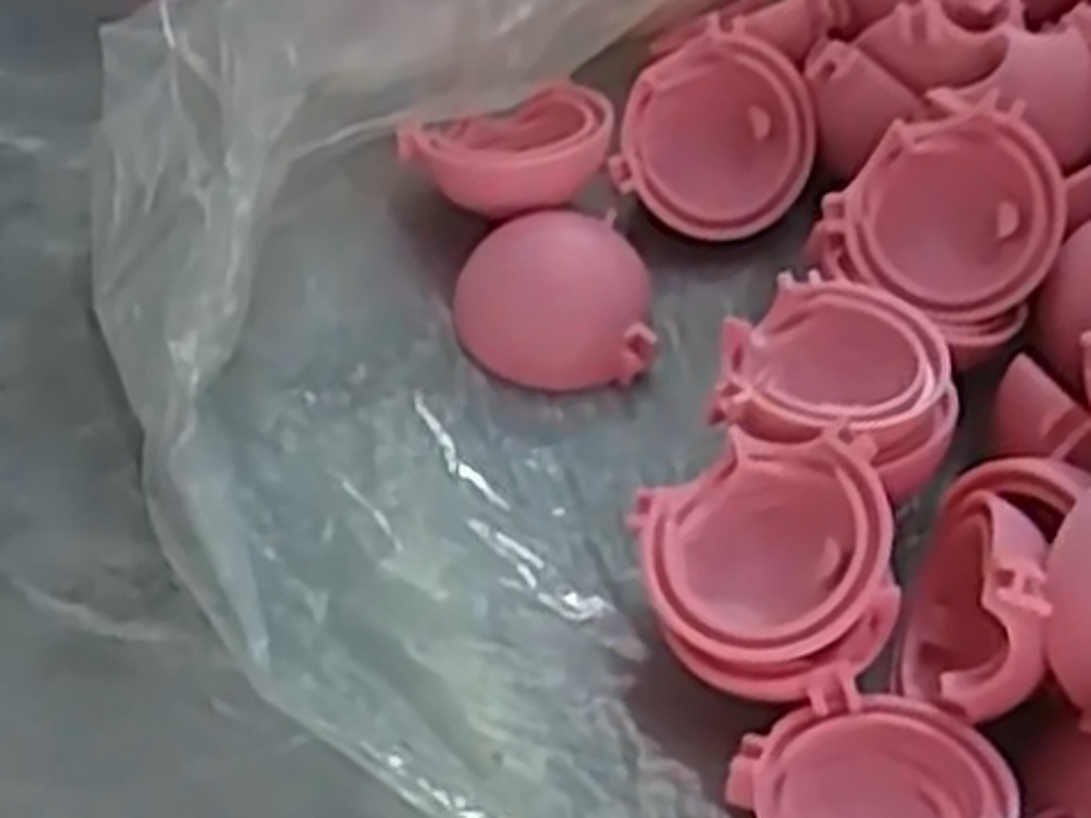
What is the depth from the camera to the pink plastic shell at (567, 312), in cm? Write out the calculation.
Edge pixels: (452, 300), (650, 300)
Real size across the line of sight ≈ 2.9 cm
Size in the image = 650 − 452 = 198 px
Focal length ≈ 1660 px
Depth = focal length × real size ÷ size in the image = 1660 × 2.9 ÷ 198 = 24.3 cm
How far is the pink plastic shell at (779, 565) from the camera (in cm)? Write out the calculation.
Edge pixels: (743, 430), (743, 697)
Real size across the line of sight ≈ 3.3 cm
Size in the image = 697 − 430 = 267 px
Depth = focal length × real size ÷ size in the image = 1660 × 3.3 ÷ 267 = 20.5 cm
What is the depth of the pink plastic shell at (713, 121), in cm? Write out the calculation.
Edge pixels: (715, 25), (715, 243)
Real size across the line of sight ≈ 3.4 cm
Size in the image = 243 − 25 = 218 px
Depth = focal length × real size ÷ size in the image = 1660 × 3.4 ÷ 218 = 25.9 cm
